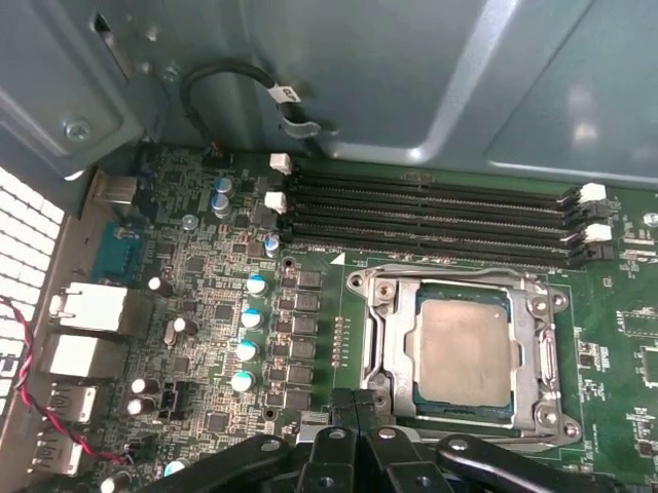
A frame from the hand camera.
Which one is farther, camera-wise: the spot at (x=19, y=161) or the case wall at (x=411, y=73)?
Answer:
The case wall at (x=411, y=73), by depth.
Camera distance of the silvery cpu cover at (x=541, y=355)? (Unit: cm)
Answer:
About 17.5 cm from the camera.
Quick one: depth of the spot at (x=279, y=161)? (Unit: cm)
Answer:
Estimated at 18.6 cm.
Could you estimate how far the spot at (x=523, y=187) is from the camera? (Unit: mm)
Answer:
Close to 205 mm.
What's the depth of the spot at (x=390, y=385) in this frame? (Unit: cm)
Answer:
Depth: 17.2 cm.
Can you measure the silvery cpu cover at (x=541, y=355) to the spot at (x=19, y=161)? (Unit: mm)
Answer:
Roughly 210 mm.
